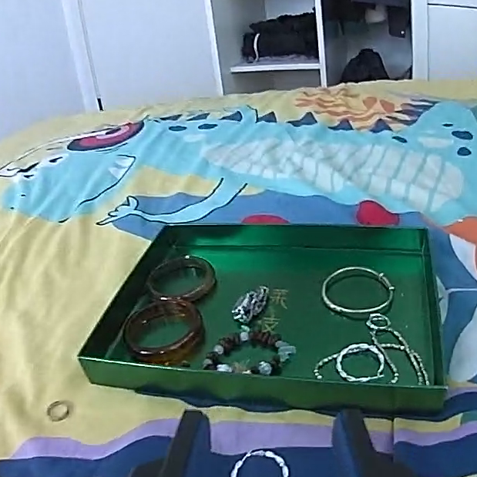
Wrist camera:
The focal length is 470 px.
what depth is the green tray at
(Unit: centimeters)
Answer:
51.2 cm
Wider than 13 cm? I mean the green tray. Reply YES or NO.
Answer:
YES
